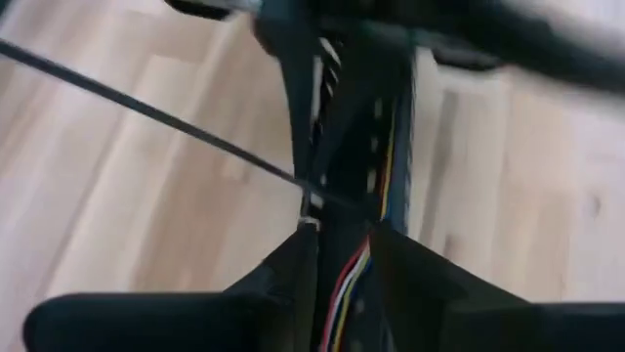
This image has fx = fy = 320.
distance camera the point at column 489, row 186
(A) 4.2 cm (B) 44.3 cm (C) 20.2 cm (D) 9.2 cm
C
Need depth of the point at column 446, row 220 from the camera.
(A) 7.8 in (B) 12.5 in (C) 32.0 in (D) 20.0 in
A
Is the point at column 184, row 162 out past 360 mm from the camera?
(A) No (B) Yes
A
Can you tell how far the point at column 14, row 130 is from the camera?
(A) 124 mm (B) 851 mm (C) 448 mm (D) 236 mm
D
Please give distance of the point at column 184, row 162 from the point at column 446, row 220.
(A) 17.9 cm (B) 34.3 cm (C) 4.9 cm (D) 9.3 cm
A
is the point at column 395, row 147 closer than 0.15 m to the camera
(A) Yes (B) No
B
